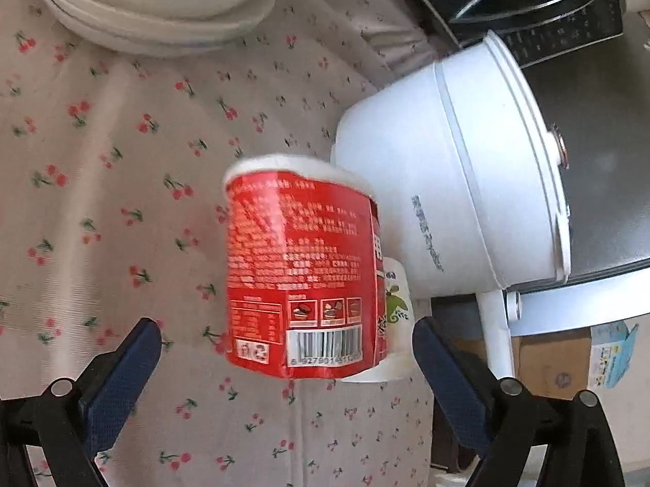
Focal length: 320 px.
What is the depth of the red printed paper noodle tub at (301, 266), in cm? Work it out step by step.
True span: about 9.1 cm
Edges: (303, 157), (306, 378)
Span in pixels = sqrt((306 - 303)^2 + (378 - 157)^2) = 221 px
Depth = focal length * true span / span in pixels = 320 * 9.1 / 221 = 13.2 cm
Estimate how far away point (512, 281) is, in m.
0.212
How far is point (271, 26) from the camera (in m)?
0.260
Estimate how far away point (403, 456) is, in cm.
27.9
